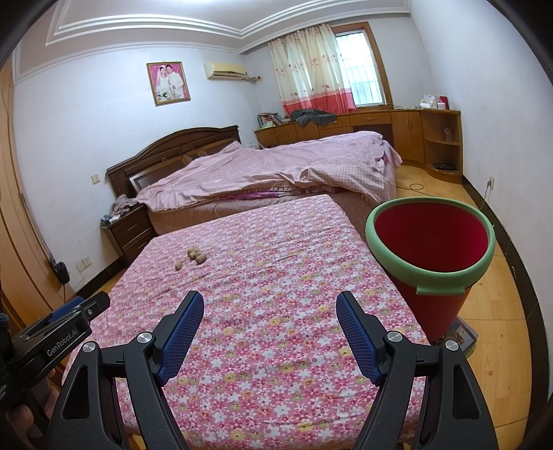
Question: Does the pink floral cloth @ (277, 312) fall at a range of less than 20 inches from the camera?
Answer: yes

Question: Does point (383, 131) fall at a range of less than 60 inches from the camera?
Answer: no

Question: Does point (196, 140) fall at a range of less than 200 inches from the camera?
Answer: yes

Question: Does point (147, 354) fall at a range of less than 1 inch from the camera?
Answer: no

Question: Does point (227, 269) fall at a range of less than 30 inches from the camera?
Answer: yes

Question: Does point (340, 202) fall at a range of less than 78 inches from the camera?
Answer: yes

